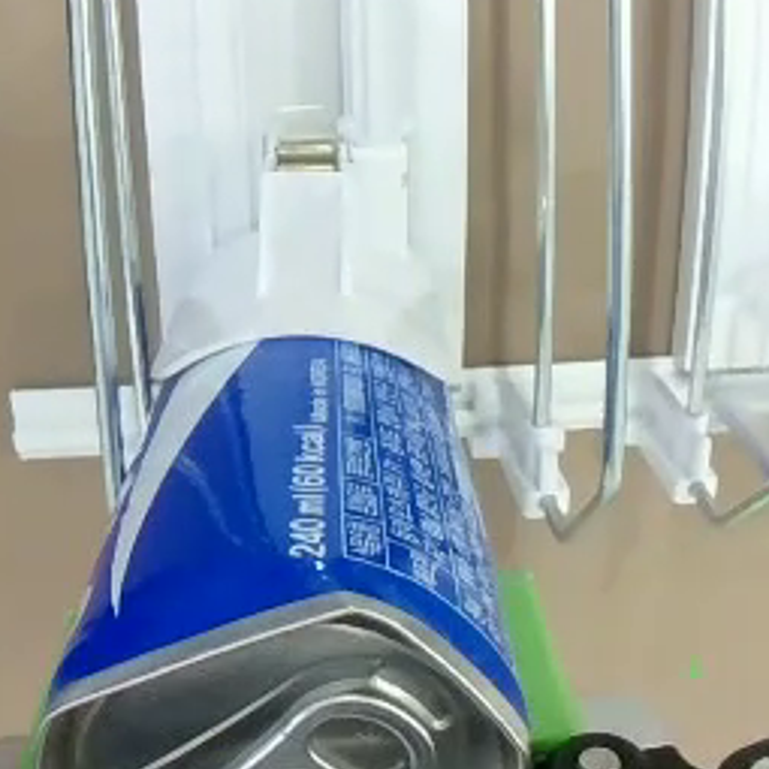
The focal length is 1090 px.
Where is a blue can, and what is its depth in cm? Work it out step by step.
Pixel: (306, 565)
Edges: (46, 704), (495, 597)
Span in pixels = sqrt((495 - 46)**2 + (704 - 597)**2) = 462 px
True span ~ 4.8 cm
Distance from the camera = focal length * true span / span in pixels = 1090 * 4.8 / 462 = 11.3 cm
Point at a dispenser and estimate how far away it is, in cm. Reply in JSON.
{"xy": [318, 25], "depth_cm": 20.7}
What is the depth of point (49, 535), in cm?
25.7
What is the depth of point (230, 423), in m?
0.135
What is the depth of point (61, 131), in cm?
22.0
